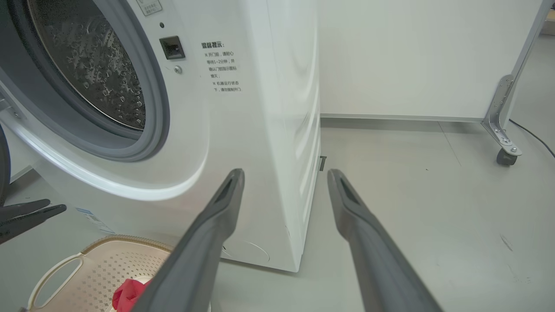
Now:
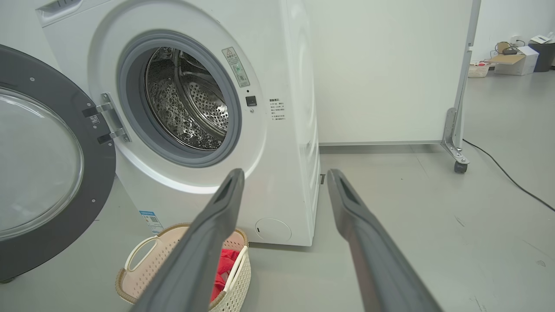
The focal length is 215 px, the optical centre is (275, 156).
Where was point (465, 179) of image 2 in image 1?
[511, 175]
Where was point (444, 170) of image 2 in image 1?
[483, 160]
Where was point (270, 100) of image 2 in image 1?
[204, 46]
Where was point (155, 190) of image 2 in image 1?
[78, 186]
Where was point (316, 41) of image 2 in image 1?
out of view
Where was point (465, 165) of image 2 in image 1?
[514, 157]
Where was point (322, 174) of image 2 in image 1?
[323, 156]
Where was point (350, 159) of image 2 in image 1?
[360, 137]
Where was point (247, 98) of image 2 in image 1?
[163, 41]
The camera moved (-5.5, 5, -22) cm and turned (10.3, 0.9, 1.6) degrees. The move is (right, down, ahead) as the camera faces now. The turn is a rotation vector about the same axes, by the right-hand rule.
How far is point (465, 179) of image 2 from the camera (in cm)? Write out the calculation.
In image 1: (511, 175)
Lens distortion: too large to triangulate
Depth by eye ≈ 78.6 cm
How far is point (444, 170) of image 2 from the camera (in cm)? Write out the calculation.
In image 1: (483, 160)
Lens distortion: too large to triangulate
Depth by eye ≈ 85.4 cm
